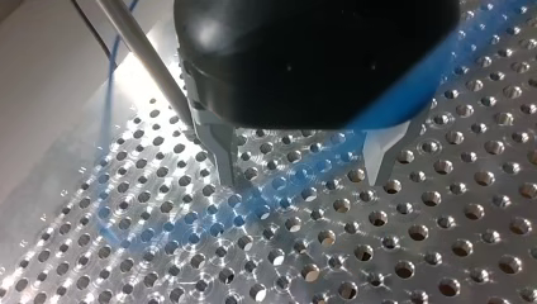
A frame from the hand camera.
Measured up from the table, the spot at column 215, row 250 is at 0.0 cm.
